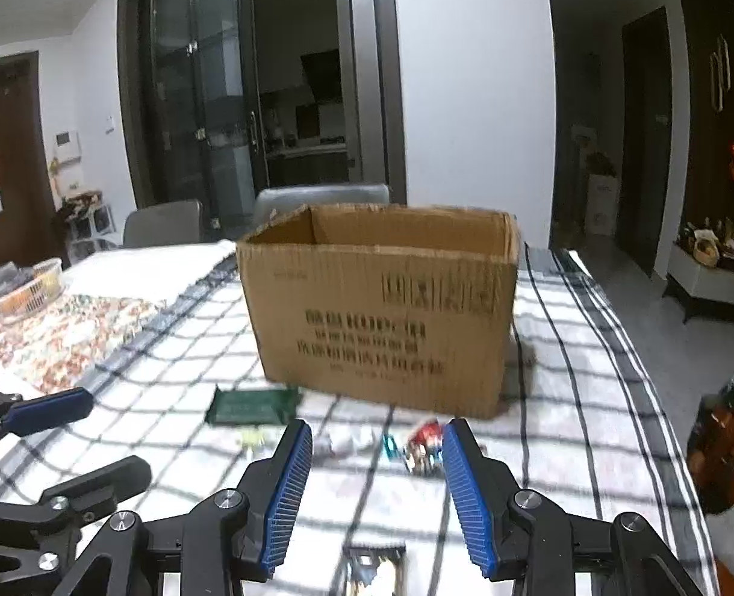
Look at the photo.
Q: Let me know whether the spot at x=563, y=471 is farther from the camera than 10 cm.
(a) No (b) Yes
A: b
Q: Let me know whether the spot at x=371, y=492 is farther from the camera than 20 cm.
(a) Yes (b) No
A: a
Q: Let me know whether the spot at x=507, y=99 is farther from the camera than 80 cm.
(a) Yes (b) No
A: a
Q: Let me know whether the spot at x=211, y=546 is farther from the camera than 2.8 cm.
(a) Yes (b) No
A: a
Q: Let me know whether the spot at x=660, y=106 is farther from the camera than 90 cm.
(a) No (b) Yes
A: b
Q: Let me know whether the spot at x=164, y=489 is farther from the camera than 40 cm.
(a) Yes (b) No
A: b
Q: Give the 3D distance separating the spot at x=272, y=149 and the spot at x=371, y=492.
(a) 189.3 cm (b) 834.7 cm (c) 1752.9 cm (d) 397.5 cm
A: d
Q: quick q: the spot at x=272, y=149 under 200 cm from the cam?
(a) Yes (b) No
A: b
